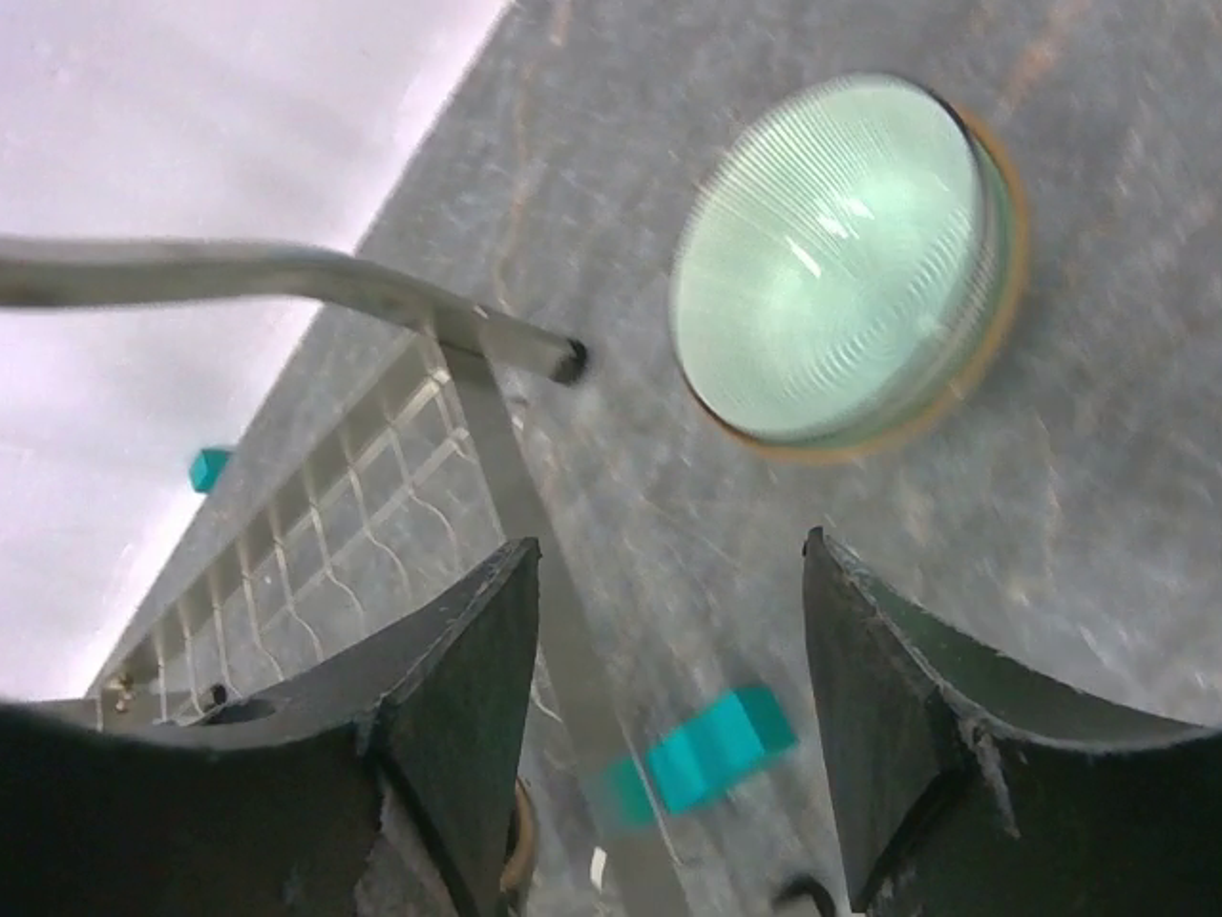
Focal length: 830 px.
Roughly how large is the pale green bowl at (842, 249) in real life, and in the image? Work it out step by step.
Actual size ≈ 10.8 cm
Edges: (718, 417), (958, 122)
Apparent size = √((958 - 718)² + (417 - 122)²) = 380 px
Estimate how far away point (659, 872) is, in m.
0.324
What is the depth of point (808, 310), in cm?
29.4
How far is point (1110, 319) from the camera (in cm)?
26.2
